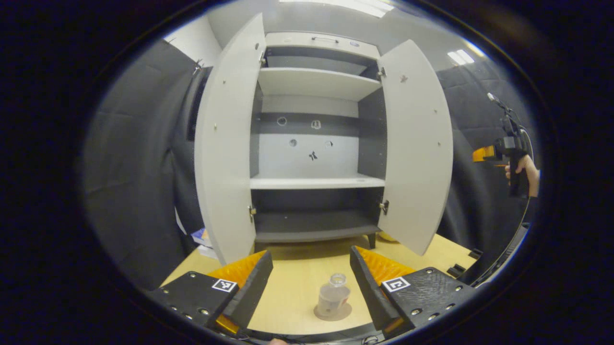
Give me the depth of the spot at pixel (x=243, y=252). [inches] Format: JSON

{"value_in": 13}

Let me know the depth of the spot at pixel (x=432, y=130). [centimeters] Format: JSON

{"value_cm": 29}

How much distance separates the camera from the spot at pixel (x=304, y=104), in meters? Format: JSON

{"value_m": 0.70}

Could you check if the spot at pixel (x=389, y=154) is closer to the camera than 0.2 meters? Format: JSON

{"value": false}

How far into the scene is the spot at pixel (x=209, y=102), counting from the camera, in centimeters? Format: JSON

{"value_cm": 18}

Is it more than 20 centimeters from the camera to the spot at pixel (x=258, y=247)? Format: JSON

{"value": true}

